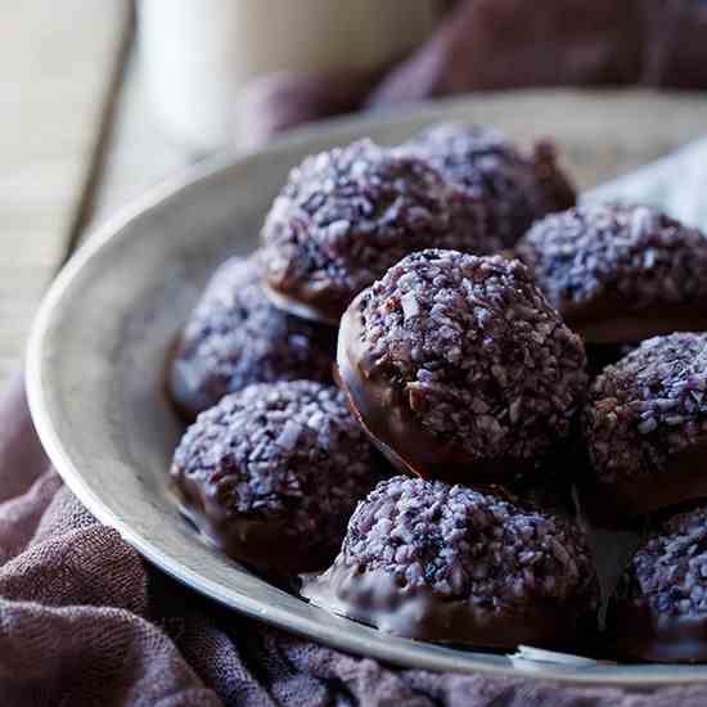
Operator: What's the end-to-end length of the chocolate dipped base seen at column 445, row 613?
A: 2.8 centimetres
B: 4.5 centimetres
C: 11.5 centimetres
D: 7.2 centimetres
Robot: B
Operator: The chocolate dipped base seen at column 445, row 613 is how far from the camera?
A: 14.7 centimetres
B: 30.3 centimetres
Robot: B
